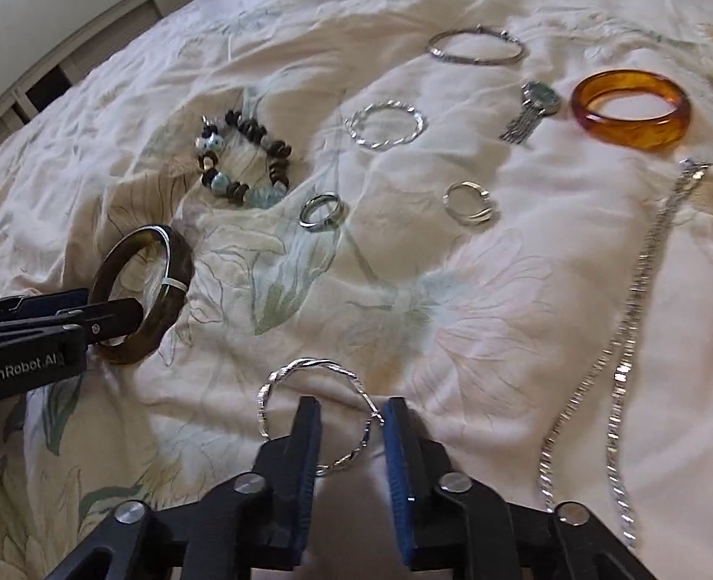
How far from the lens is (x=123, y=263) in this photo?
0.587ft

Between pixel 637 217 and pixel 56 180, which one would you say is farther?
pixel 56 180

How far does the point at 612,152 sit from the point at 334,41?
0.635ft

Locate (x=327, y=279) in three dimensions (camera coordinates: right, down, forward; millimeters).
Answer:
(-11, -4, 142)

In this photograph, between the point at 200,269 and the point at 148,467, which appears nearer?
the point at 148,467

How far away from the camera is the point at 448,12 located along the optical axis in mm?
249

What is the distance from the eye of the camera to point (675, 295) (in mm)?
109

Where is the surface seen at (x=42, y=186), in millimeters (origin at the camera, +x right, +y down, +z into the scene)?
(-292, -101, 267)

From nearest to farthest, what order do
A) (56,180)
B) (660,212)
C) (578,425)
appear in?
(578,425) → (660,212) → (56,180)

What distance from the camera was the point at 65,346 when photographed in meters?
0.115

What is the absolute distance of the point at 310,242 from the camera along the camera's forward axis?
0.154m

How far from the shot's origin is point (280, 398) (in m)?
0.122

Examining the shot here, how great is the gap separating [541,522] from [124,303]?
174 millimetres

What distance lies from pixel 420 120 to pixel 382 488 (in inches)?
6.85

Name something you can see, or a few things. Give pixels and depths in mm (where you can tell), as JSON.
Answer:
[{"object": "thin silver bangle", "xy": [473, 48]}, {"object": "amber bangle", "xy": [631, 111]}, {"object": "twisted silver bangle", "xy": [280, 378]}, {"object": "brooch", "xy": [533, 107], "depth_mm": 183}, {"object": "beaded bracelet", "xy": [248, 157]}, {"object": "silver chain", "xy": [621, 333]}]

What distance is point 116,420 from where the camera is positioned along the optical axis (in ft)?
0.437

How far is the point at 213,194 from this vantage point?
188mm

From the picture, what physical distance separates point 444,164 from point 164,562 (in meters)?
0.175
